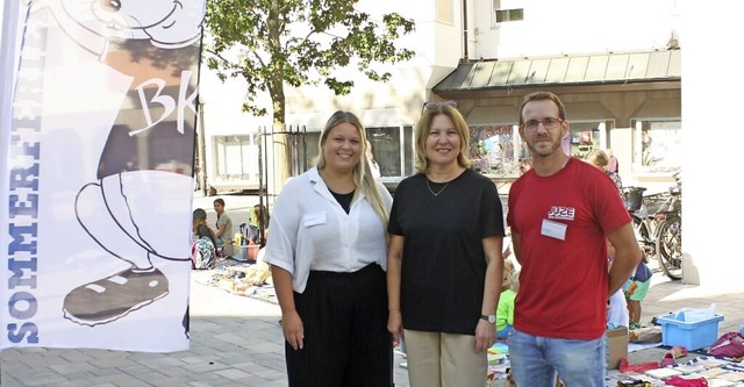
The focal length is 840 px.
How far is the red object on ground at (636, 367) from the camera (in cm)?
642.6
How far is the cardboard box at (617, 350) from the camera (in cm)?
643.8
